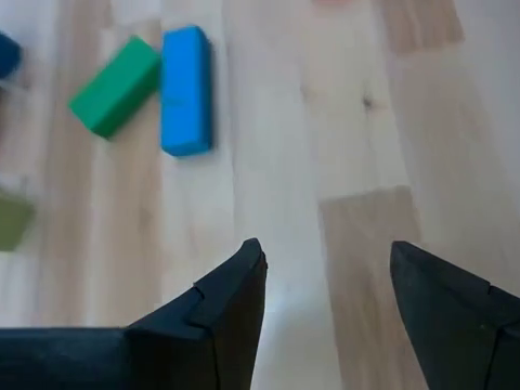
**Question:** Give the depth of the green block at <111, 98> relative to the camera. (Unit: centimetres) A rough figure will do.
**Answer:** Around 20 centimetres.

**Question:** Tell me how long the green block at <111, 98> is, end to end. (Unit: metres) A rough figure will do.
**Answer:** Around 0.06 metres.

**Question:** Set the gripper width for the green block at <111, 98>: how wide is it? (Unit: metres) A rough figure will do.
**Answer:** Around 0.03 metres.

